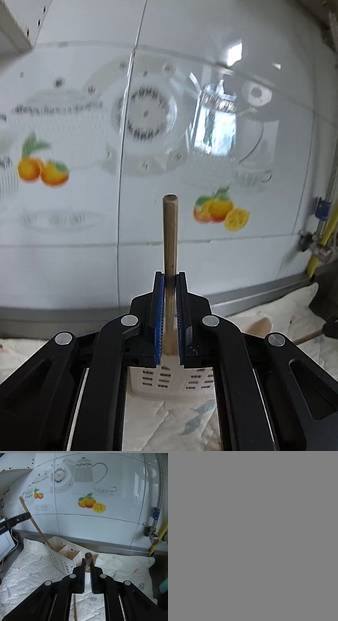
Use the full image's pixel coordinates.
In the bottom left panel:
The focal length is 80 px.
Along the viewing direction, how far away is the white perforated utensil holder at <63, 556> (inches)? about 8.9 in
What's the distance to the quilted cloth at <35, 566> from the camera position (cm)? about 33.7 cm
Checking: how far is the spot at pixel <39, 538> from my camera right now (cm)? about 40.2 cm
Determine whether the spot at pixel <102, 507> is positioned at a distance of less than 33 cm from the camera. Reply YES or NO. YES
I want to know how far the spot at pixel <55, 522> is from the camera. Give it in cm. about 34.5 cm
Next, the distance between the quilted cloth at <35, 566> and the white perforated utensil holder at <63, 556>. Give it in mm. about 243 mm
